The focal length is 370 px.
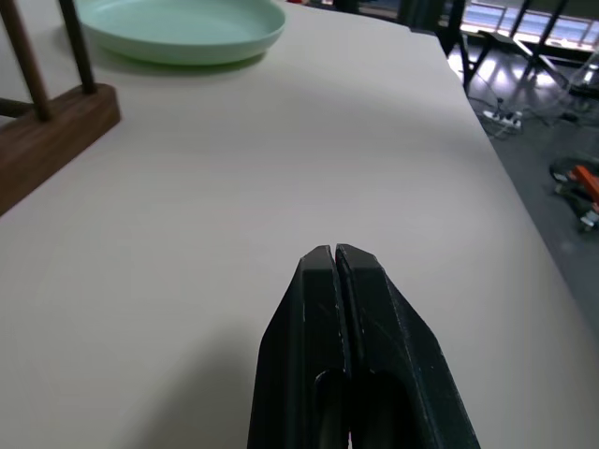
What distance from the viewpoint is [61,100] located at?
20.3 centimetres

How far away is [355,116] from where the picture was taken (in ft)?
0.92

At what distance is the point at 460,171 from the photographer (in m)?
0.24

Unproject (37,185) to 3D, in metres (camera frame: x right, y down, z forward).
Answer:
(-0.127, -0.020, 0.178)

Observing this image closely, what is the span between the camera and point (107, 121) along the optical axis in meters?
0.22

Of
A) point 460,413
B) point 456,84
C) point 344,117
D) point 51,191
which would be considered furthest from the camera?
point 456,84

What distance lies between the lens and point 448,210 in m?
0.21

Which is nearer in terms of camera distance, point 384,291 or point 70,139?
point 384,291

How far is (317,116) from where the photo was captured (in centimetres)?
27.3

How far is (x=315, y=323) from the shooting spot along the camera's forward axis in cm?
6.6

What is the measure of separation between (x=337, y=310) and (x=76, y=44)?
8.33 inches

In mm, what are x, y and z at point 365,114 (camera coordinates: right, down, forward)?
(52, -87, 287)

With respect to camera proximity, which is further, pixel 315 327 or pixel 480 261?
pixel 480 261

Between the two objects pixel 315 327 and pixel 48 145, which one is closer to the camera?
pixel 315 327

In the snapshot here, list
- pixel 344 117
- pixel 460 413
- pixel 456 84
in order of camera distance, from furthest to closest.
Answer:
pixel 456 84 → pixel 344 117 → pixel 460 413

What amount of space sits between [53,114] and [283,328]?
0.629 feet

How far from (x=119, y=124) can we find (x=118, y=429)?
7.34 inches

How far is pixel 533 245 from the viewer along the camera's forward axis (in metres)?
0.19

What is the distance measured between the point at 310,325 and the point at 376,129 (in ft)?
0.75

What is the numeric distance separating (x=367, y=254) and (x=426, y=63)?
0.40m

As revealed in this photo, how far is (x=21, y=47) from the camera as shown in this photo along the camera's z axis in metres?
0.16

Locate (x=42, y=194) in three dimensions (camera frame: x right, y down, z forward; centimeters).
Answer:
(-12.3, -1.5, 17.5)
